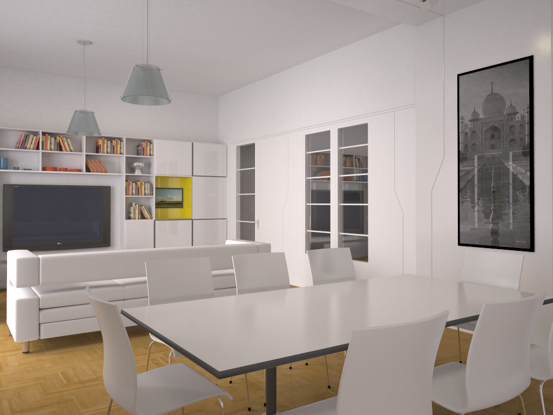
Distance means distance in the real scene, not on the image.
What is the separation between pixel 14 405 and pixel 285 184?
17.4 ft

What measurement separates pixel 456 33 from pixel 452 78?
461mm

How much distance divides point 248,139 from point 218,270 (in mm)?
3722

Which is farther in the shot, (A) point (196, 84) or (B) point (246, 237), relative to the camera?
(B) point (246, 237)

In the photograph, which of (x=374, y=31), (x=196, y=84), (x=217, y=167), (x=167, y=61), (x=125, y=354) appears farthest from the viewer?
(x=217, y=167)

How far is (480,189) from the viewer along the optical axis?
474cm

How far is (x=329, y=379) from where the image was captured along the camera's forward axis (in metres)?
3.42

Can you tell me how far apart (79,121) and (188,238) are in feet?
11.2

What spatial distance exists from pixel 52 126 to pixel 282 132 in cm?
392

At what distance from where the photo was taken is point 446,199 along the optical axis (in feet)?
16.7

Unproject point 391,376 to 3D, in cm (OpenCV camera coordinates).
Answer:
(39, 62, 164)

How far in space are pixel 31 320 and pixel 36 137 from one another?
4.43 m

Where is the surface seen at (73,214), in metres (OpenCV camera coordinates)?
(-3.45, 0.29, 8.14)

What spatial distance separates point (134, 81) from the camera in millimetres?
4199

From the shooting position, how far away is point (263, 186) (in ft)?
27.6

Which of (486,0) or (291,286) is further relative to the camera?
(291,286)

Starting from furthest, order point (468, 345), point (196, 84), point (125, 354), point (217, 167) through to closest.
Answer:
1. point (217, 167)
2. point (196, 84)
3. point (468, 345)
4. point (125, 354)

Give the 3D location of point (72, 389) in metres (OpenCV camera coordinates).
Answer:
(-1.45, 1.36, 3.39)

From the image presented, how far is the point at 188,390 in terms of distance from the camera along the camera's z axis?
7.10 ft

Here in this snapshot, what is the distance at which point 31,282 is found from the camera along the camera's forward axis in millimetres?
4157

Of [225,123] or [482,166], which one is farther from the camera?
[225,123]

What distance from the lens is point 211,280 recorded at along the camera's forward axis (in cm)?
342

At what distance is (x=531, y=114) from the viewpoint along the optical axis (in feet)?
14.2
